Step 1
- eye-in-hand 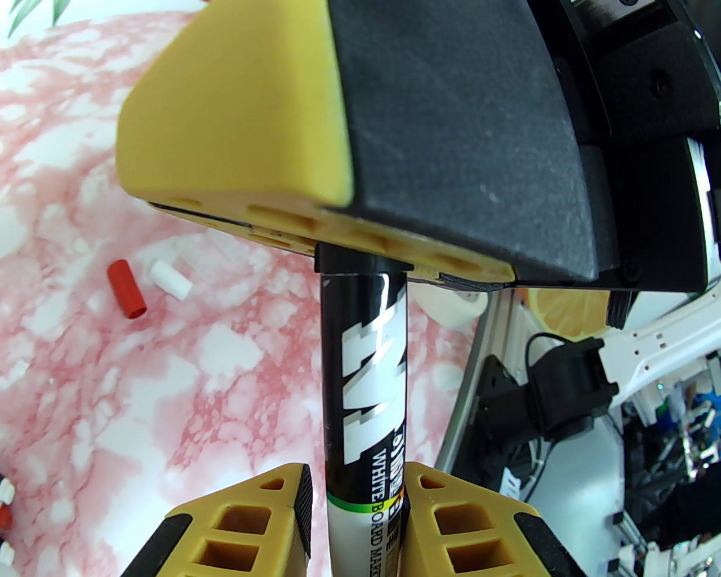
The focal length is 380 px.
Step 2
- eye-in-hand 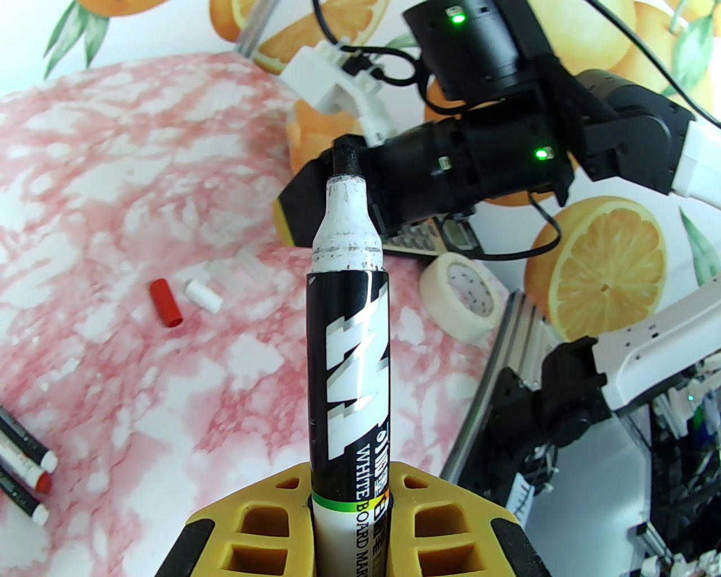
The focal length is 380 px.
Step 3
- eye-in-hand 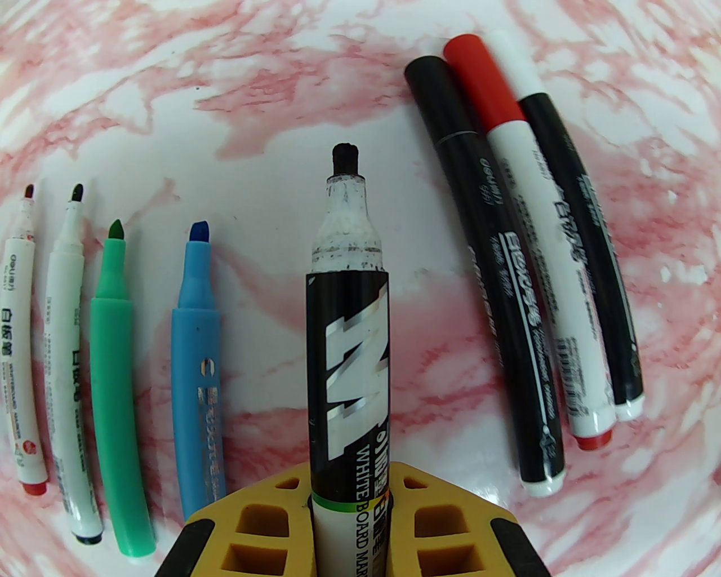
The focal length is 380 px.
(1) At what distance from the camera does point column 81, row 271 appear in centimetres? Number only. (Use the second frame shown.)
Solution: 25.0
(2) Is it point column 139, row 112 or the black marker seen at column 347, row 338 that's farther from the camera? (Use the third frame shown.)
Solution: point column 139, row 112
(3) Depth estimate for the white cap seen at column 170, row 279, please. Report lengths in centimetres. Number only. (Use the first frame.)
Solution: 23.7
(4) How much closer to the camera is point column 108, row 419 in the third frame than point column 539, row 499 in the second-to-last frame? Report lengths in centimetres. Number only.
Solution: 26.9
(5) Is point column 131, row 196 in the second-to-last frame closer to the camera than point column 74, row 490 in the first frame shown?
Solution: Nope
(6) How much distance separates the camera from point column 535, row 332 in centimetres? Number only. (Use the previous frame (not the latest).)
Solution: 57.5
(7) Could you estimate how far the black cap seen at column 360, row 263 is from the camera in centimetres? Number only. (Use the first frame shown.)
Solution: 5.5
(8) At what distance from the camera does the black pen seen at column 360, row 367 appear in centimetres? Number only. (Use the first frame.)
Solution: 5.8
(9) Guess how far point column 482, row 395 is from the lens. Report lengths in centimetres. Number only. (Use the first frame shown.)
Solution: 40.0
